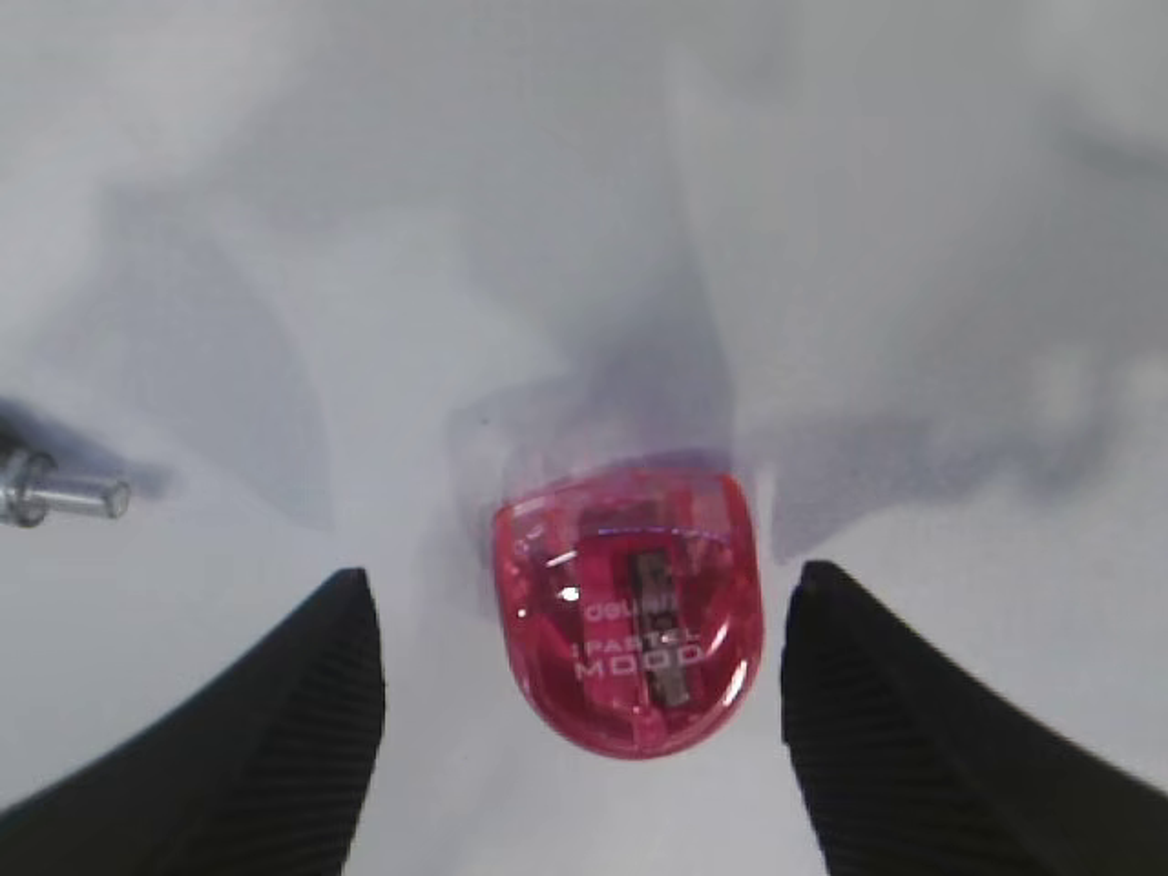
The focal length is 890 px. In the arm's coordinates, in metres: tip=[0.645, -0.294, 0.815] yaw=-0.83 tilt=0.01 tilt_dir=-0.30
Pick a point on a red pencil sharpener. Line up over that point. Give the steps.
Red pencil sharpener: at (626, 612)
Where the gripper would land: (578, 585)
Error right in the image ≈ 0.007 m
Error up in the image ≈ -0.003 m
Image right, in the arm's axes = (cos(yaw), sin(yaw)) = (cos(-0.83), sin(-0.83)) = (0.675, -0.738)
Image up, in the arm's axes = (-sin(yaw), cos(yaw)) = (0.738, 0.675)
Move = error right × image right + error up × image up = 0.007 × (0.675, -0.738) + (-0.003) × (0.738, 0.675) = (0.003, -0.007) m
Goal = tip + move = (0.645, -0.294) + (0.003, -0.007) = (0.648, -0.301) m
Distance to move = √(0.003² + (-0.007)²) = 0.008 m
Lined up already (within 0.02 m)? 0.008 < 0.02, so yes
